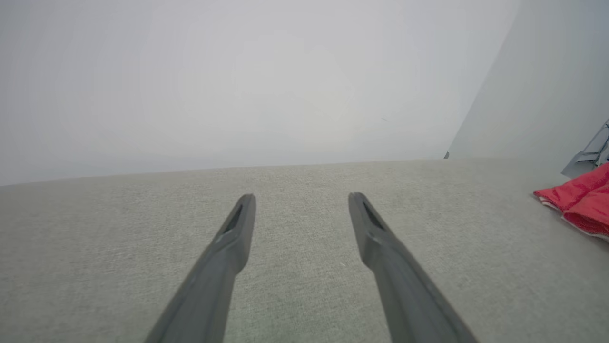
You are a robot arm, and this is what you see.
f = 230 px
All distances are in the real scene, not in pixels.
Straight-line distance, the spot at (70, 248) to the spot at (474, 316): 0.328 metres.
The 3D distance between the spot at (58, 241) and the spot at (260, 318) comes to 0.193 metres.
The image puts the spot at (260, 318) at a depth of 0.153 metres.
